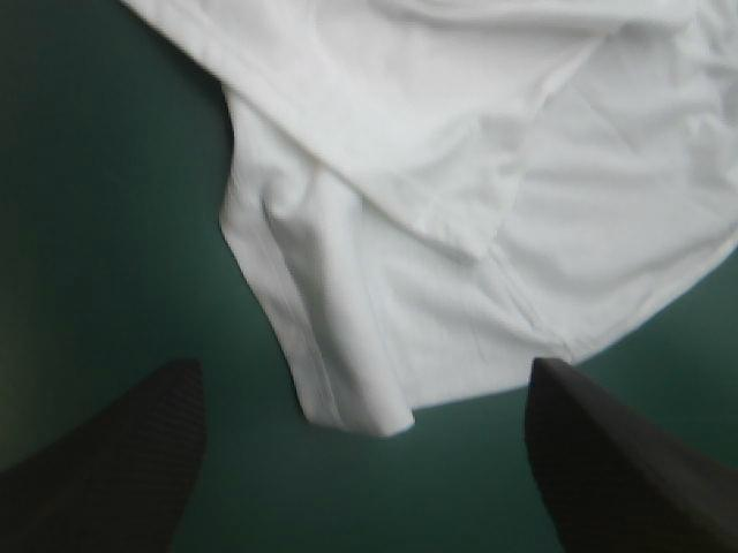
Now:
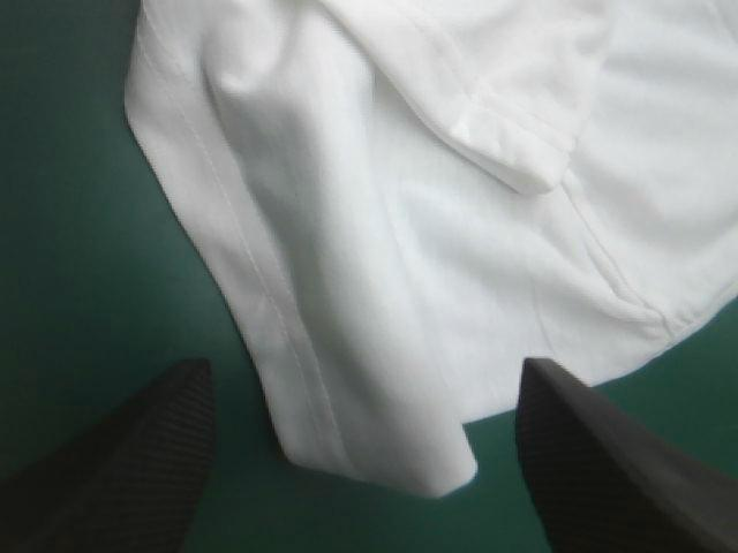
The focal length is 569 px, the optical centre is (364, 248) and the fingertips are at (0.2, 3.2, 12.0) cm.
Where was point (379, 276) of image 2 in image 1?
[360, 315]
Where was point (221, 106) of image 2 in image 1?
[272, 223]
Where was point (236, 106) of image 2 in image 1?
[280, 223]
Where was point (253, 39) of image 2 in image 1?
[289, 188]
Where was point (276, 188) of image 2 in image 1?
[301, 267]
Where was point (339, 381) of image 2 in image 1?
[335, 374]
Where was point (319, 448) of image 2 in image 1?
[324, 412]
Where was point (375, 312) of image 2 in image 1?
[356, 335]
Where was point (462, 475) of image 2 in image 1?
[402, 423]
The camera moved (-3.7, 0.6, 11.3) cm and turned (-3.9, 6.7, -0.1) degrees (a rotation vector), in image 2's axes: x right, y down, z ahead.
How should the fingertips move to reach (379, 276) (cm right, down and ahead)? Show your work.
In image 1: (360, 315)
Lens distortion: small
With the camera's turn undone = (360, 315) rotated by (3.9, -6.7, 0.1) degrees = (293, 276)
Disparity in x = 293 − 379 = -86 px
Pixels from centre = 293 − 364 = -71 px
Depth = (focal length × move right − pixels from centre × move ahead) ÷ disparity = (569 × (-3.7) − (-71) × 11.3) ÷ (-86) = (-2105.3 − (-802.3)) ÷ (-86) = -1303 ÷ (-86) = 15.2 cm
Right of the camera = (x − centre x) × depth ÷ focal length = (379 − 364) × 15.2 ÷ 569 = 0.4 cm
Down from the camera = (y − centre y) × depth ÷ focal length = (276 − 248) × 15.2 ÷ 569 = 0.7 cm
From the fingertips = (right, down, depth) − fingertips = (0.4, 0.7, 15.2) − (0.2, 3.2, 12.0) = (0.2, -2.5, 3.2) cm
Between the fingers? no
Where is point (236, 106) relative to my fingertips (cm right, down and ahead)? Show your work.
In image 1: (280, 223)
Lens distortion: small
With the camera's turn undone = (280, 223) rotated by (3.9, -6.7, 0.1) degrees = (210, 183)
Disparity in y = 183 − 106 = 77 px
Pixels from centre = 183 − 248 = -65 px
Depth = (focal length × move down − pixels from centre × move ahead) ÷ disparity = (569 × 0.6 − (-65) × 11.3) ÷ 77 = (341.4 − (-734.5)) ÷ 77 = 1075.9 ÷ 77 = 14.0 cm
Right of the camera = (x − centre x) × depth ÷ focal length = (236 − 364) × 14.0 ÷ 569 = -3.1 cm
Down from the camera = (y − centre y) × depth ÷ focal length = (106 − 248) × 14.0 ÷ 569 = -3.5 cm
From the fingertips = (right, down, depth) − fingertips = (-3.1, -3.5, 14.0) − (0.2, 3.2, 12.0) = (-3.3, -6.7, 2.0) cm
Between the fingers? no
